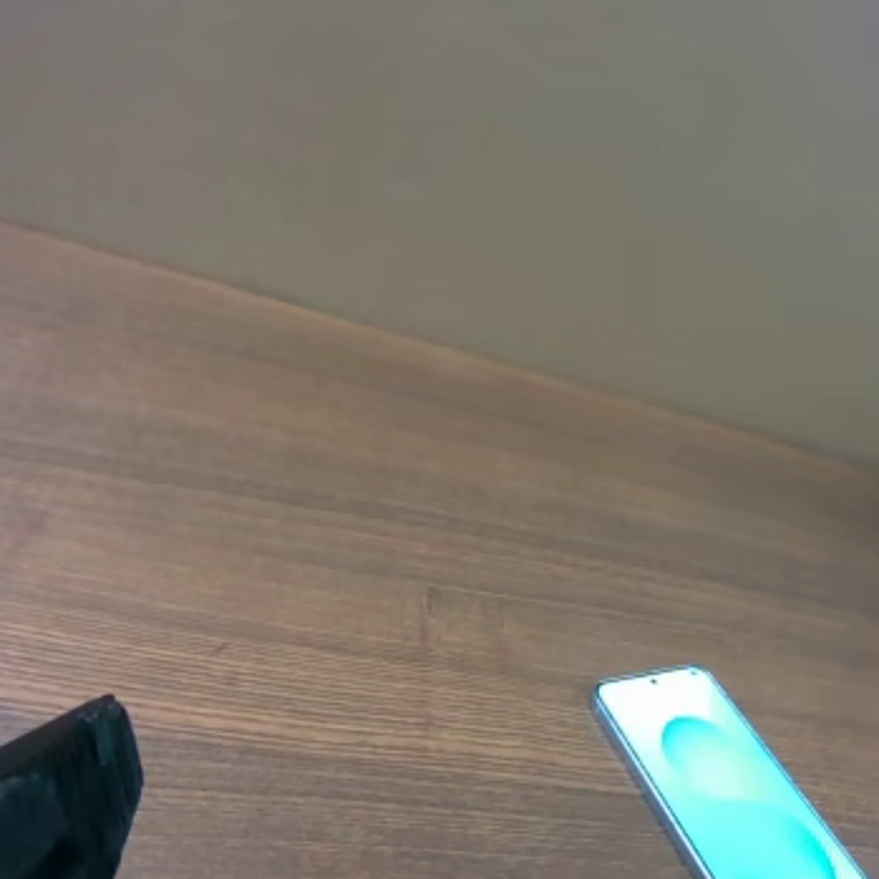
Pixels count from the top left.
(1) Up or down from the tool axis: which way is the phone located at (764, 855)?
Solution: down
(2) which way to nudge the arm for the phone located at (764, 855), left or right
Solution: right
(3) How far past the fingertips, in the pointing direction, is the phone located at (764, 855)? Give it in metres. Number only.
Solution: 0.145
